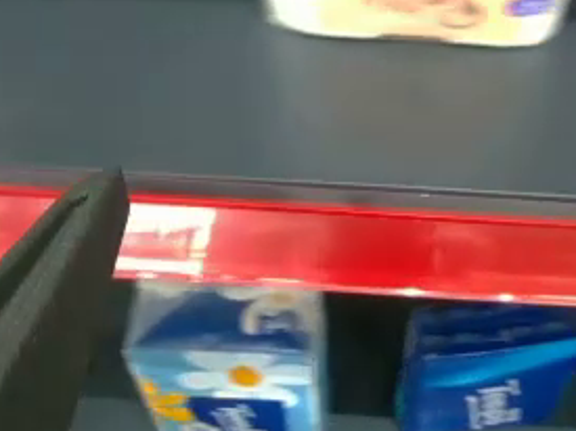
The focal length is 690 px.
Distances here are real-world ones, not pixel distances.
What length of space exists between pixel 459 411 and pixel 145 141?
39.3cm

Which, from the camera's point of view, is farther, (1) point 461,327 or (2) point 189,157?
(1) point 461,327

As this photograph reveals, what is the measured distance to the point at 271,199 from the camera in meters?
0.294

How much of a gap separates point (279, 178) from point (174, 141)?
0.054m

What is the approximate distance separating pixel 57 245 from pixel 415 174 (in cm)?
21.0

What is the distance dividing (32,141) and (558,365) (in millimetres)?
420

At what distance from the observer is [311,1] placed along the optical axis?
0.341m

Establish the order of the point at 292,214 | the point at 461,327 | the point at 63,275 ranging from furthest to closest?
the point at 461,327 → the point at 292,214 → the point at 63,275

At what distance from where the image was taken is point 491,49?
13.66 inches

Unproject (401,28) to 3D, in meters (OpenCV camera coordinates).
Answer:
(0.057, -0.096, 0.346)

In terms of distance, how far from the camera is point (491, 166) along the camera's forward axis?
0.974 ft

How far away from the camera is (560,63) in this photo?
34.0 cm

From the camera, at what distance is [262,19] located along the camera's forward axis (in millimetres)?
370

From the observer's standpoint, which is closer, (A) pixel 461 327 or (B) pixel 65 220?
(B) pixel 65 220

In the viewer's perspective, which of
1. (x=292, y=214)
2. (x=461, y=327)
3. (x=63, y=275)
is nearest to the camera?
(x=63, y=275)

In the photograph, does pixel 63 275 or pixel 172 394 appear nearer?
pixel 63 275

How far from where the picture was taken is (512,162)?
298mm

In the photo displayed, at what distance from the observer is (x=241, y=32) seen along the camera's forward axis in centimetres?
36.5

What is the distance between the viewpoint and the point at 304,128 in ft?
1.032

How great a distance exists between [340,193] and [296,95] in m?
0.065

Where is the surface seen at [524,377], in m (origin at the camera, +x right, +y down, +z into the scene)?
(0.191, 0.131, 0.545)

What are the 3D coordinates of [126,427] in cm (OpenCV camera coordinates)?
(-15.1, 19.9, 65.6)

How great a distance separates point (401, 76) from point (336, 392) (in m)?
0.397
